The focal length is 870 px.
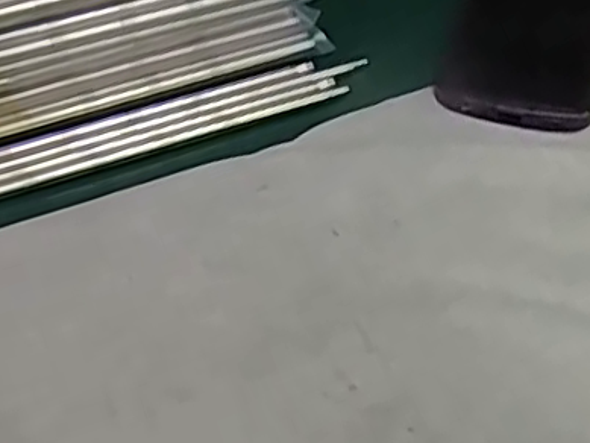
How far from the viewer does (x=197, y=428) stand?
33.8 cm

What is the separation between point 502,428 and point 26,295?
7.88 inches

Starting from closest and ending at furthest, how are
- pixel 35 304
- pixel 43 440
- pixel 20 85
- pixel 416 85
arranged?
pixel 43 440, pixel 35 304, pixel 20 85, pixel 416 85

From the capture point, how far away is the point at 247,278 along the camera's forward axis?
385 mm

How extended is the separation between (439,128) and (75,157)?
7.24 inches

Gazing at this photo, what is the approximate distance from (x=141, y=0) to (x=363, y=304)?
0.587ft

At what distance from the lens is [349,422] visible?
1.124 feet

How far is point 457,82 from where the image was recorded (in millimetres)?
469

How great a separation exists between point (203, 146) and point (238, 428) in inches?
6.24

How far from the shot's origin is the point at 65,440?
0.33 m

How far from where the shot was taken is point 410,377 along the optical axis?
0.36 meters

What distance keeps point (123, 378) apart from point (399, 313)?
0.382 feet

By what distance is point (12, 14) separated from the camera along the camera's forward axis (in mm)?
391

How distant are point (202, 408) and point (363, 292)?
0.09m

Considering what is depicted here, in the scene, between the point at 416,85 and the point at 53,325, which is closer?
the point at 53,325

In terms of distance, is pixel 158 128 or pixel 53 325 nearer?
pixel 53 325

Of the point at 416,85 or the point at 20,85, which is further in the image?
the point at 416,85

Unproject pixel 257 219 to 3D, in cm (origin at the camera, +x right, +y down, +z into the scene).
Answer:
(-1.8, -0.1, 40.3)

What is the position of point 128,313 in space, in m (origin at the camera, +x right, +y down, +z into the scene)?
(-0.071, 0.038, 0.369)

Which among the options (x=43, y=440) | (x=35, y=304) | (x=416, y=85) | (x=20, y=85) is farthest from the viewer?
(x=416, y=85)

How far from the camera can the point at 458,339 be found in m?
0.37

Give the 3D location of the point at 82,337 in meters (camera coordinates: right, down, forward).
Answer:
(-0.088, 0.048, 0.362)

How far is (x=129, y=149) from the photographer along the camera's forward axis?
17.28 inches
